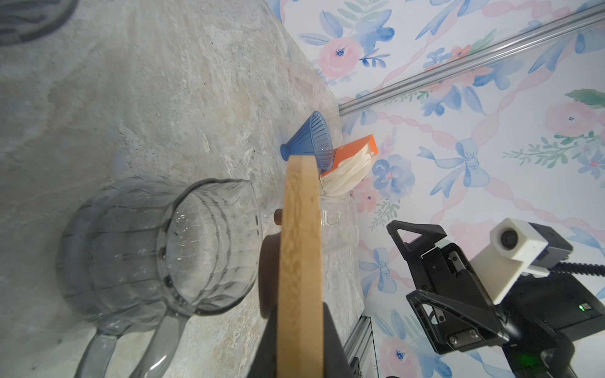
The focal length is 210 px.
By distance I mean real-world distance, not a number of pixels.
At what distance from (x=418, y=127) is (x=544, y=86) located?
31.0 cm

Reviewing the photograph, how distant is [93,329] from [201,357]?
99 mm

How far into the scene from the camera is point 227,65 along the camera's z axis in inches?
11.78

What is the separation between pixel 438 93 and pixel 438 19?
0.235m

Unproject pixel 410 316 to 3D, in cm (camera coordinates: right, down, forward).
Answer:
(36.5, 37.4, 68.8)

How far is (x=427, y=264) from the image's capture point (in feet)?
0.982

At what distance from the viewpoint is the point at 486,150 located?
2.071 feet

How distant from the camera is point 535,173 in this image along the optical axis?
1.892ft

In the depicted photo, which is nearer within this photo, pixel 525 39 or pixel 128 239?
pixel 128 239

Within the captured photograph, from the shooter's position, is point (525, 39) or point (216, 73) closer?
point (216, 73)

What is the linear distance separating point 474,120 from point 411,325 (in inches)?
25.03

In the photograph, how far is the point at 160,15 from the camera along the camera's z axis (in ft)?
0.726

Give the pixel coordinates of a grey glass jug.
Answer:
(156,249)

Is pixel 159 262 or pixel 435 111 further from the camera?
pixel 435 111

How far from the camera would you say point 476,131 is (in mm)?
647

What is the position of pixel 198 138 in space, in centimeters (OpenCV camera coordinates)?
(-11.2, -5.8, 24.0)

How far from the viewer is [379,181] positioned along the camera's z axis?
770 mm

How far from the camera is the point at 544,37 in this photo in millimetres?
572
